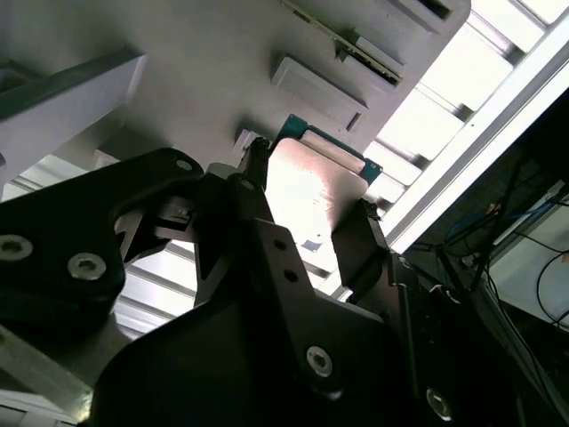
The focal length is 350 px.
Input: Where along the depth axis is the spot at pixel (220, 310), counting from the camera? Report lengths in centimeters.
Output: It's about 7.3 centimeters away.
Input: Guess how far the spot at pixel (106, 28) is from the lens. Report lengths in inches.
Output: About 7.6 inches.
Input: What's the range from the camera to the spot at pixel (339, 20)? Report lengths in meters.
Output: 0.188 meters or so.
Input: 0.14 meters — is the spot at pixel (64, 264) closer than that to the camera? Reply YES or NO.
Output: YES
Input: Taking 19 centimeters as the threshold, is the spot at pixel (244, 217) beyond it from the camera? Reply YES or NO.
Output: NO
